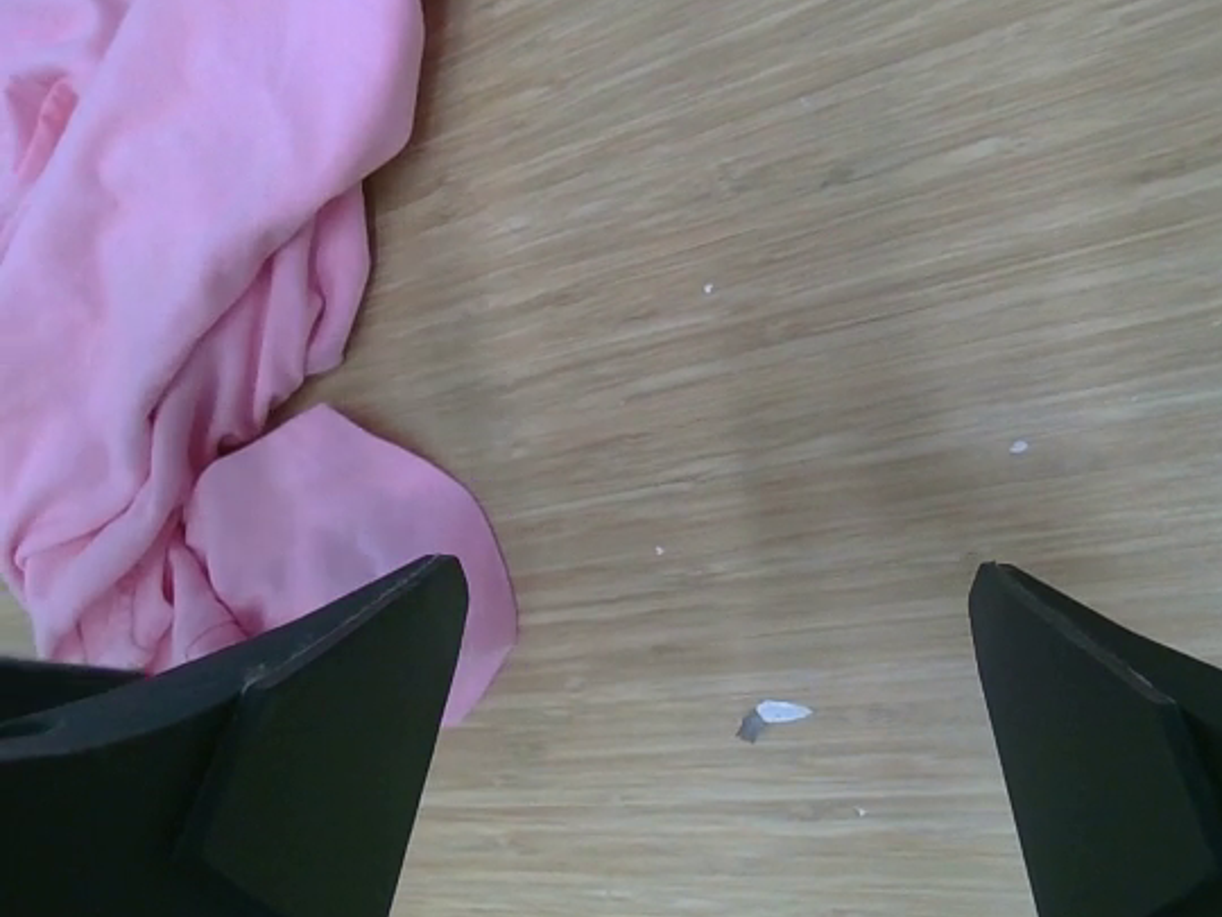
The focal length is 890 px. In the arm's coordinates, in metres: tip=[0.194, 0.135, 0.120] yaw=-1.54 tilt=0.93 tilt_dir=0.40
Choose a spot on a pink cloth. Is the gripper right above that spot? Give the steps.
Pink cloth: at (209, 91)
Going straight down, the gripper lands at: (884, 535)
Offset right in the image ≈ -0.217 m
Offset up in the image ≈ 0.141 m
Image right, in the arm's axes = (cos(yaw), sin(yaw)) = (cos(-1.54), sin(-1.54)) = (0.031, -1.000)
Image up, in the arm's axes = (-sin(yaw), cos(yaw)) = (1.000, 0.031)
Move = offset right · image right + offset up · image up = -0.217 · (0.031, -1.000) + 0.141 · (1.000, 0.031) = (0.134, 0.221) m
Target = tip + move = (0.194, 0.135) + (0.134, 0.221) = (0.328, 0.356) m
Distance to move = √(0.134² + 0.221²) = 0.258 m
Lined up (within 0.02 m)? 0.258 ≥ 0.02, so no
